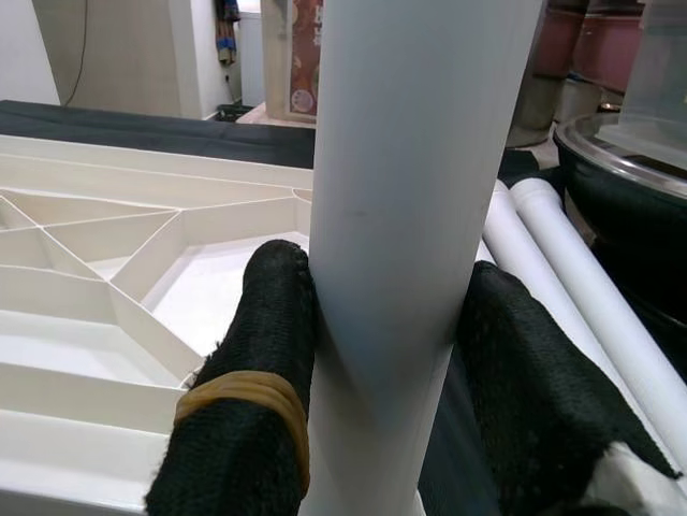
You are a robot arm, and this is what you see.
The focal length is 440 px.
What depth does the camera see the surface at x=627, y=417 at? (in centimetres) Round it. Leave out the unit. 6
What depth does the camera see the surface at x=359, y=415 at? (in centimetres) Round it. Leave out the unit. 9
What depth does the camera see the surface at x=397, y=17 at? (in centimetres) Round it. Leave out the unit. 6
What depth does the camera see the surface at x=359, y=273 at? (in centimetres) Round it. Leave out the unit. 8
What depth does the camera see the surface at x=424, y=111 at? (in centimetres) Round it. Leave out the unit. 6
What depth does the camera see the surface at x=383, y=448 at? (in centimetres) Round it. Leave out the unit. 9
